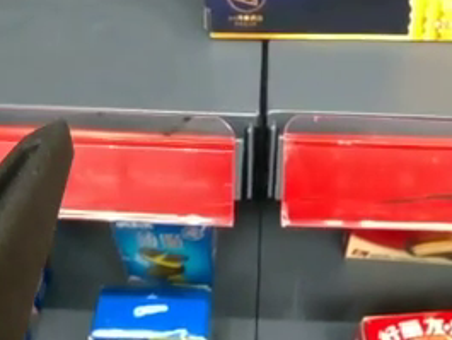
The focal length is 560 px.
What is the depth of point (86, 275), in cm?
62.6
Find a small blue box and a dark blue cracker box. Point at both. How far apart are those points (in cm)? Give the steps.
Small blue box: at (168, 252), depth ≈ 55.8 cm
Dark blue cracker box: at (152, 320), depth ≈ 46.5 cm
Offset across the image ≈ 4.2 cm
Depth offset = 55.8 − 46.5 = 9.3 cm
Straight-line distance = √(offset across the image² + depth offset²) = √(4.2² + 9.3²) = 10.2 cm
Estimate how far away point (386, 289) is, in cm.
61.5
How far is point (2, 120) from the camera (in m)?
0.240
